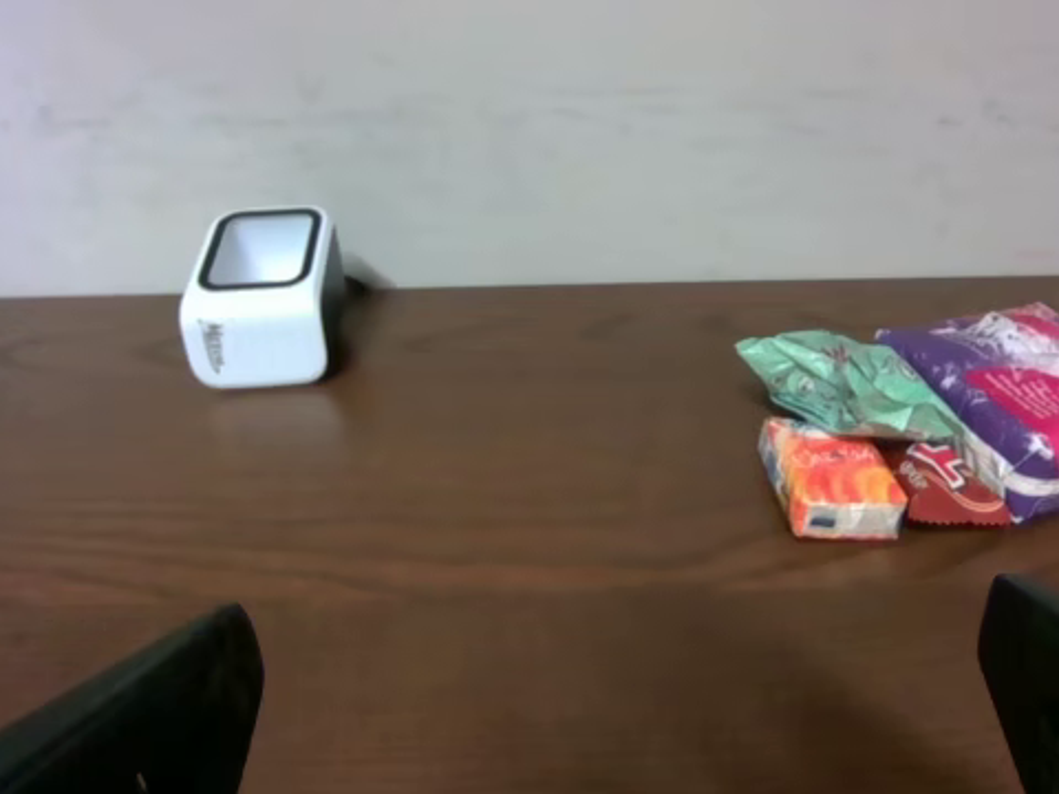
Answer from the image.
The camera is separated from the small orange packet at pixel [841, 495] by 33.4 centimetres.
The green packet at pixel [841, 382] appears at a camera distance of 37.5 centimetres.
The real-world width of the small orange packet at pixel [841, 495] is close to 5.9 centimetres.
